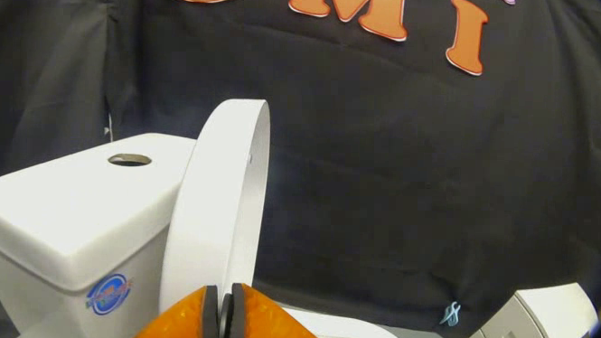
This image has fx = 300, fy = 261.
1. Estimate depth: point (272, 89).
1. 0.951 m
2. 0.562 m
1
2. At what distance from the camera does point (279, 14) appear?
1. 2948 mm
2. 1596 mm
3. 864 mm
3
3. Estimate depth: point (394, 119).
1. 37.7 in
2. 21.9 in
1
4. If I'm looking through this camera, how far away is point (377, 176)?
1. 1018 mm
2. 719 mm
1
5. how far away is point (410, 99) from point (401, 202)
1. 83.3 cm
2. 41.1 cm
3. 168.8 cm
2
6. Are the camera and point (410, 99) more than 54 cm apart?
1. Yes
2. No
1
